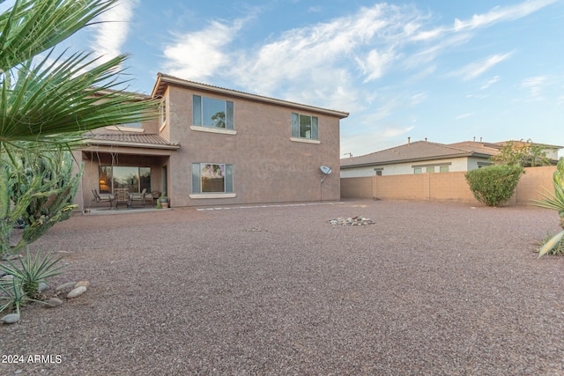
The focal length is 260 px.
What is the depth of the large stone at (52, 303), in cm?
270.7
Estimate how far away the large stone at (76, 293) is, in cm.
297.1
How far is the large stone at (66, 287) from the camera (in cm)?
312.1
